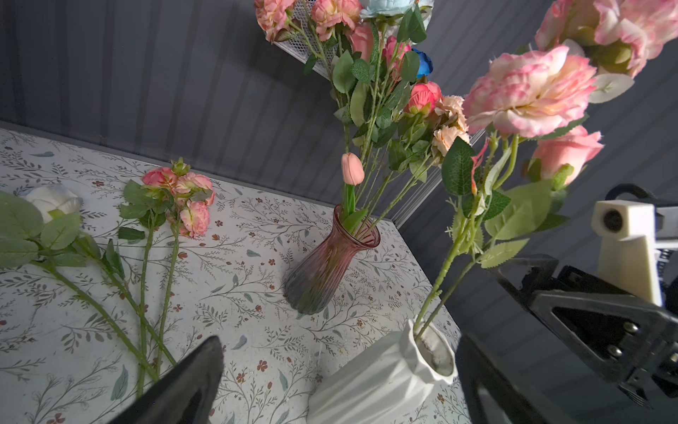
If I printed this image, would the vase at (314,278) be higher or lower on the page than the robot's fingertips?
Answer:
Higher.
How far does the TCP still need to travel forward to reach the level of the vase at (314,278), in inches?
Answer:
Approximately 11.3 inches.
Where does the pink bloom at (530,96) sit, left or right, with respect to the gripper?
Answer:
Right.
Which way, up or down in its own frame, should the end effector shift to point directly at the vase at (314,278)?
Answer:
Down.
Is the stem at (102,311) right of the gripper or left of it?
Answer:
Left.
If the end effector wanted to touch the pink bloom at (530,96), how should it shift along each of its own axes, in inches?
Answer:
5.2 inches to the right / 3.2 inches up / 4.5 inches forward.
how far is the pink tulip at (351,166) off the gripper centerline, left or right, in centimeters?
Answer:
2.3 centimeters to the right.
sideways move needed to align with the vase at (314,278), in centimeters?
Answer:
4.3 centimeters to the left.
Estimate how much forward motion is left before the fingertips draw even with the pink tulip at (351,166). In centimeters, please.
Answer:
Approximately 27.8 centimeters.
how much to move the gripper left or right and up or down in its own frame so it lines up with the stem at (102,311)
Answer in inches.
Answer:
12.1 inches to the left / 6.3 inches down.
